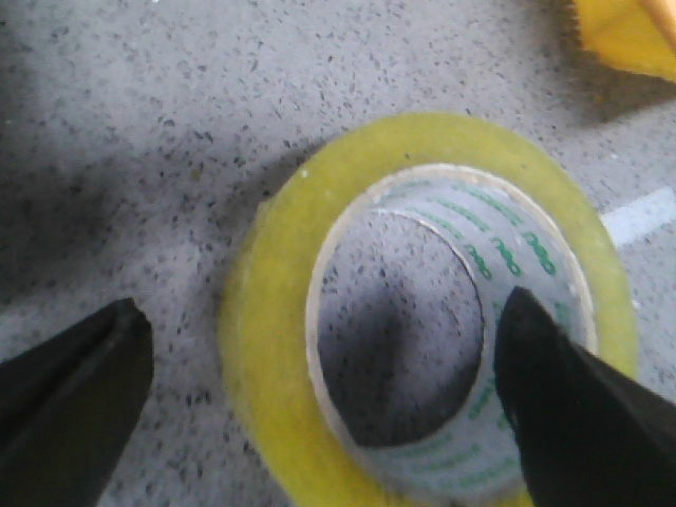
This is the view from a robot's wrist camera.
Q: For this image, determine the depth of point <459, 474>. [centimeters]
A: Maybe 13.8 centimeters.
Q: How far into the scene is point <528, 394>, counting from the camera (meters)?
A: Roughly 0.092 meters.
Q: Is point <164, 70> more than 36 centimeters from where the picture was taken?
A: No.
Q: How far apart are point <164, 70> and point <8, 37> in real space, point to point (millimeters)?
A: 44 millimeters or so.
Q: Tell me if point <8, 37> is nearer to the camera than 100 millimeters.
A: No.
